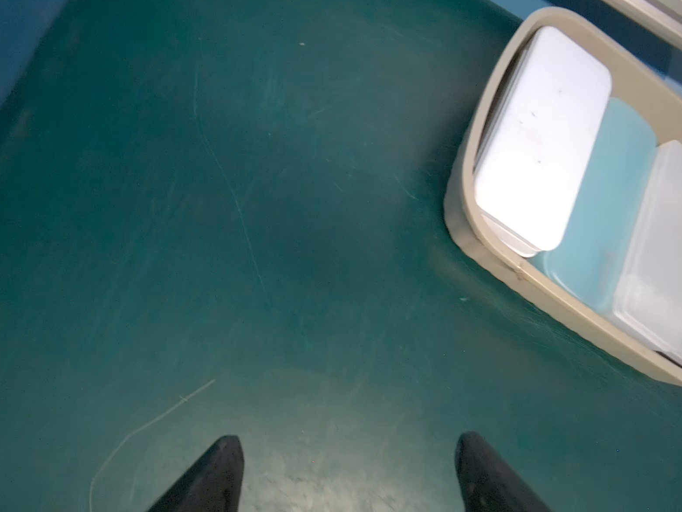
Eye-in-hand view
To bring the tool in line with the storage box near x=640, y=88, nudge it right.
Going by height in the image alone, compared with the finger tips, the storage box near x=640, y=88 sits higher.
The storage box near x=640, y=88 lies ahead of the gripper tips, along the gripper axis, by 0.270 metres.
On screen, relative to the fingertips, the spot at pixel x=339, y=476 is lower.
